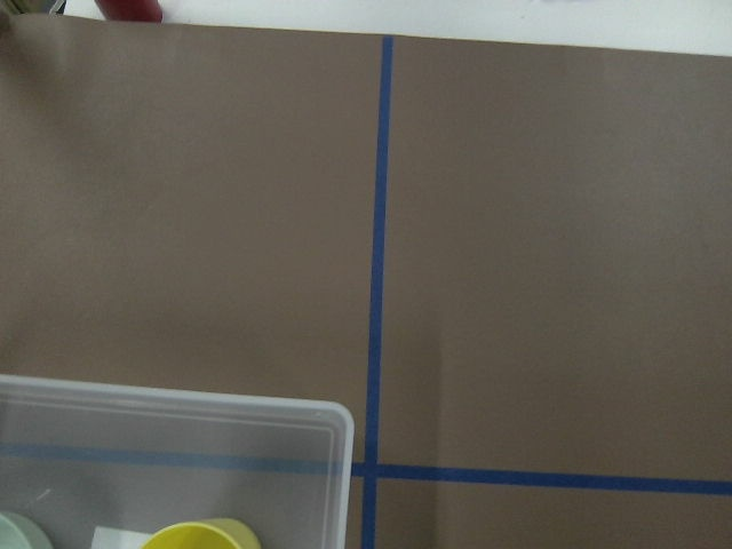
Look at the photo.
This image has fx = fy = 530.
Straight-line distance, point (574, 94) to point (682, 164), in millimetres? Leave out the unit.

115

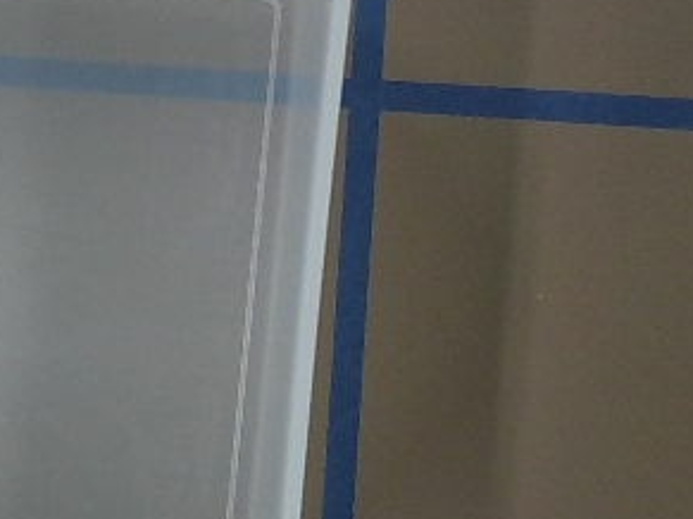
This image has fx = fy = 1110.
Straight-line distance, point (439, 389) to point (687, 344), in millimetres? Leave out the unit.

80

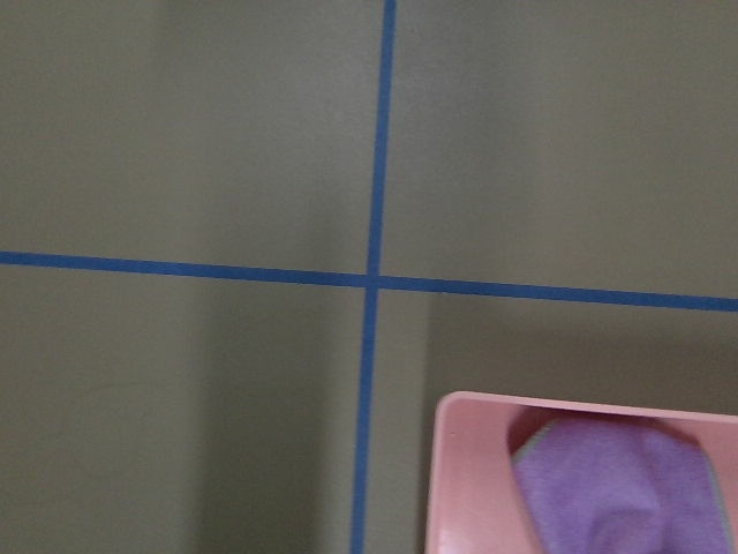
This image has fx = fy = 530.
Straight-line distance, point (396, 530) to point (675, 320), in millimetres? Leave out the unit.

265

